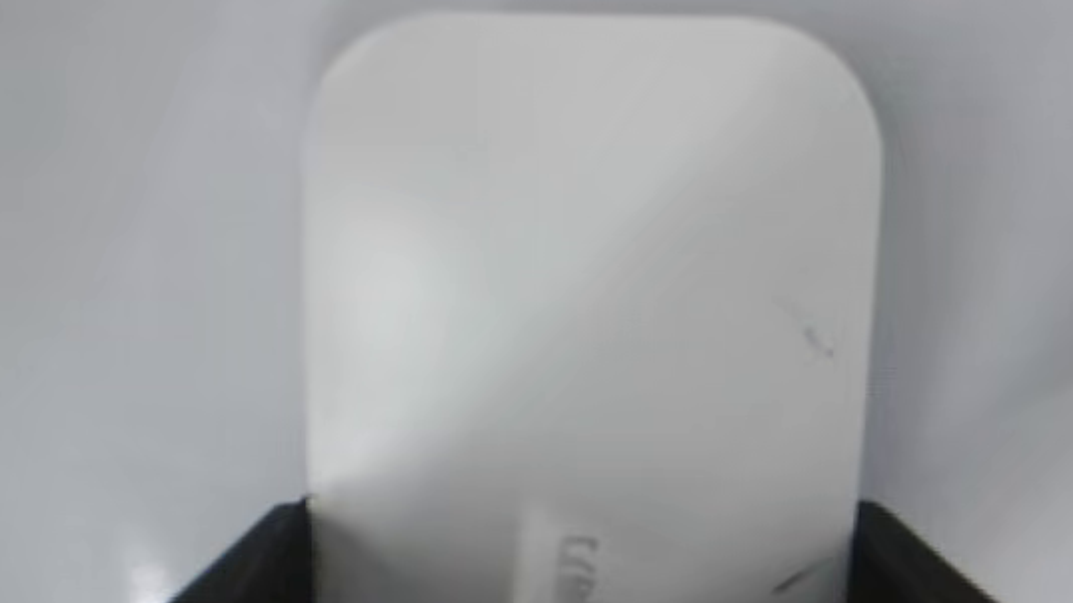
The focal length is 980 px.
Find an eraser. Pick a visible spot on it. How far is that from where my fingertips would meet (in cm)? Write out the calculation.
Where the fingertips would meet: at (572, 566), depth ≈ 12.1 cm
Eraser: at (590, 316), depth ≈ 10.3 cm
Forward = object depth − fingertip depth = 10.3 − 12.1 = -1.8 cm
Right of the fingertips ≈ 0.2 cm
Down from the fingertips ≈ -3.0 cm
Distance = √(forward² + right² + down²) = √((-1.8)² + 0.2² + (-3.0)²) = 3.5 cm
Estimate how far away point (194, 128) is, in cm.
12.7
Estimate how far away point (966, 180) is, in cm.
13.1
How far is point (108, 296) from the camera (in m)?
0.13
